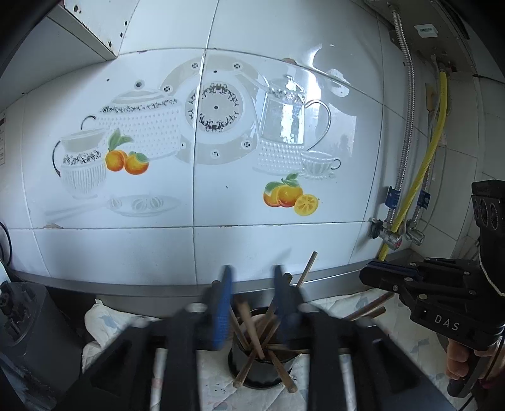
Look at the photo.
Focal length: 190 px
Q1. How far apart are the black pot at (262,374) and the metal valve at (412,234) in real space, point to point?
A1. 47.1 centimeters

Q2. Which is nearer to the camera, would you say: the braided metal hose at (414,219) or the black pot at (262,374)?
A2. the black pot

